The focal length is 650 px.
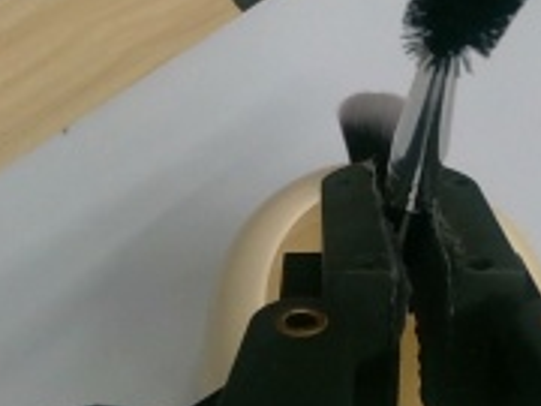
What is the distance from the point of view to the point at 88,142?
29.3 cm

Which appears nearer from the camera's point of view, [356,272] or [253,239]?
[356,272]

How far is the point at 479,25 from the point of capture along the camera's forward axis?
8.1 cm

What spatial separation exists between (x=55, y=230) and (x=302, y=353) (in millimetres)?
224

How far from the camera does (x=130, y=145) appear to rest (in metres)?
0.295

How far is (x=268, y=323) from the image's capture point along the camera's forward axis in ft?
0.244

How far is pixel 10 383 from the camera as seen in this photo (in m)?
0.248

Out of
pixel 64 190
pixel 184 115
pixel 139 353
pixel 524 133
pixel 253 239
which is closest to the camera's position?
pixel 253 239

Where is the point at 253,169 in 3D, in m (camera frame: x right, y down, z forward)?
(-0.007, -0.015, 0.296)

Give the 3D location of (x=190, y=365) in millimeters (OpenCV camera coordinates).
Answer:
(-30, 62, 257)

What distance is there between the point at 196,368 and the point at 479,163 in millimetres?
165

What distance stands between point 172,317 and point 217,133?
0.284 feet

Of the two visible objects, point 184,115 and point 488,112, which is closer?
point 184,115

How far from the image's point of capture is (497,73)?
0.339 m

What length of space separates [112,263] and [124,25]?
139 millimetres

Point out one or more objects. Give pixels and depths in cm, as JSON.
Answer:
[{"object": "thin brush", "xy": [419, 124], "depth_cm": 9.5}]

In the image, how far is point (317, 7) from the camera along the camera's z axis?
1.122 feet

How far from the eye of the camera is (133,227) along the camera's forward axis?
279mm
